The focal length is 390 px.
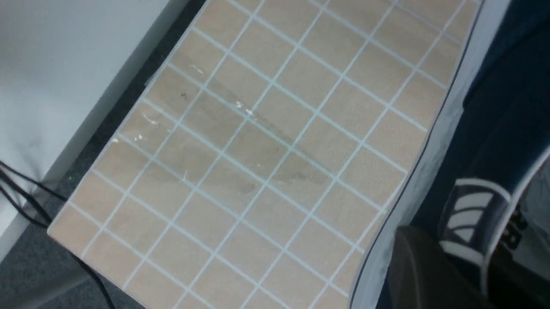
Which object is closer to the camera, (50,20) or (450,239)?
(450,239)

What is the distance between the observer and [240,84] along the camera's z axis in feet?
1.14

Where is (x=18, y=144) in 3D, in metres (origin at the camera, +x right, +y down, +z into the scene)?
(-0.240, -0.014, 0.362)

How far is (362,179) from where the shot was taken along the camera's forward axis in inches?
13.26

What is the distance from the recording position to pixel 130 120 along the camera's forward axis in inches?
13.88

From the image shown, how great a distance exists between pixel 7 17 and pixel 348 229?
1.220ft

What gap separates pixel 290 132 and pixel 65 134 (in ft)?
0.68

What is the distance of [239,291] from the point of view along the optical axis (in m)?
0.34

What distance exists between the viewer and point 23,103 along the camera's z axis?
36.2 cm

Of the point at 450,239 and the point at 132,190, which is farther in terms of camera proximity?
the point at 132,190

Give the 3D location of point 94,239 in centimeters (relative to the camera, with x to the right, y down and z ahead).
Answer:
(-16.5, 7.3, 35.3)

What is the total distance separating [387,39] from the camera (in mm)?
337

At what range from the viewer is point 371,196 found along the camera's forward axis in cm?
33.6

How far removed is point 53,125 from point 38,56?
0.07 m

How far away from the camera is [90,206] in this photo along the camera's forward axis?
35.4 cm

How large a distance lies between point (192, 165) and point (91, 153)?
0.372 feet

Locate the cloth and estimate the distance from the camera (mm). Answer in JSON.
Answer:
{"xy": [266, 141], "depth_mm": 344}
